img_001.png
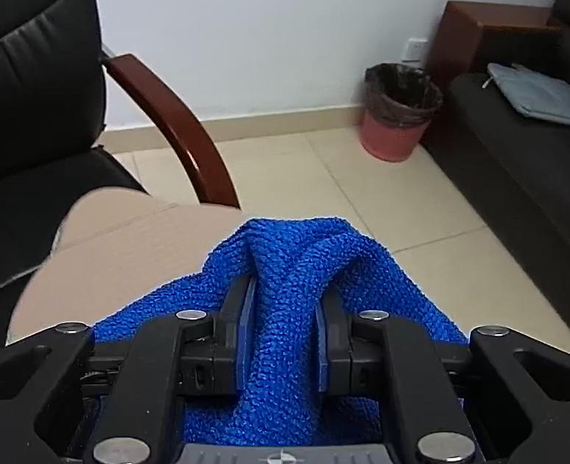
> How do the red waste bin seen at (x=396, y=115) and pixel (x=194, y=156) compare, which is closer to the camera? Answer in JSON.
{"value": "pixel (x=194, y=156)"}
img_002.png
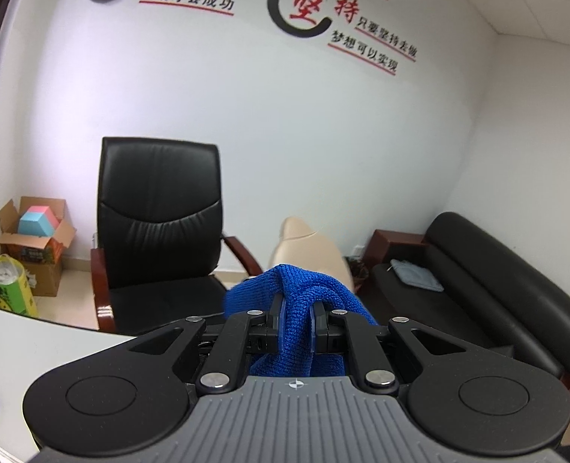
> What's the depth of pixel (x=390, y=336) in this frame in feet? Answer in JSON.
{"value_ft": 0.3}
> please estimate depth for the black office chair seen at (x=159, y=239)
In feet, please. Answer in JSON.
{"value_ft": 3.1}
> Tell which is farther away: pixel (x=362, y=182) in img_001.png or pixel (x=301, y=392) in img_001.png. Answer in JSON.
{"value": "pixel (x=362, y=182) in img_001.png"}
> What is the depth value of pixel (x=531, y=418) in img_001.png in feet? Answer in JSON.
{"value_ft": 0.2}
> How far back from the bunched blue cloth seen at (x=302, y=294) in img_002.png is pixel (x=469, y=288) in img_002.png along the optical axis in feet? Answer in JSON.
{"value_ft": 4.7}
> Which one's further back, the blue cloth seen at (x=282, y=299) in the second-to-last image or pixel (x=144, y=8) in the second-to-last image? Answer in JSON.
{"value": "pixel (x=144, y=8) in the second-to-last image"}
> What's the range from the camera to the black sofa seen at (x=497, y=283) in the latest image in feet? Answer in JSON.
{"value_ft": 4.8}
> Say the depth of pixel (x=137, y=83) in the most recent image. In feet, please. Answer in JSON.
{"value_ft": 3.7}
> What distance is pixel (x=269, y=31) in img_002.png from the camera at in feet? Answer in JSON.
{"value_ft": 3.9}
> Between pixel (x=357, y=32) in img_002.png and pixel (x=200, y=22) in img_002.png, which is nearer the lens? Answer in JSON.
{"value": "pixel (x=200, y=22) in img_002.png"}
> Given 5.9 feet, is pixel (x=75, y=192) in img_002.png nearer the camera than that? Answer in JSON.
{"value": true}
